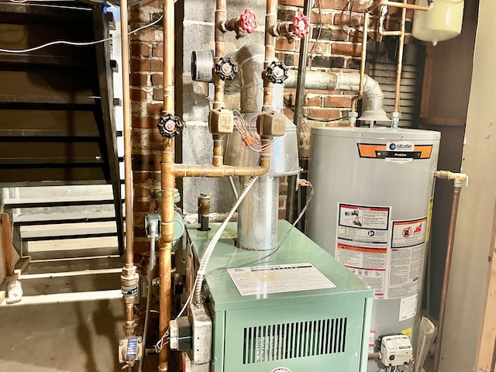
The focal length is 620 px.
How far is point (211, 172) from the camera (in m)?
2.301
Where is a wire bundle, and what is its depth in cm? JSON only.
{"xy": [251, 133], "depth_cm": 238.5}
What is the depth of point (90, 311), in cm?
392.8
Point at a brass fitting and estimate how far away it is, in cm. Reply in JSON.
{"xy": [452, 177], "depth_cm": 285.3}
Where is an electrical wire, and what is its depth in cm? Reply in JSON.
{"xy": [283, 239], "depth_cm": 264.9}
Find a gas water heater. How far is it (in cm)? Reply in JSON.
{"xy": [376, 215], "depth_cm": 270.9}
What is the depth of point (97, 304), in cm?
406.5
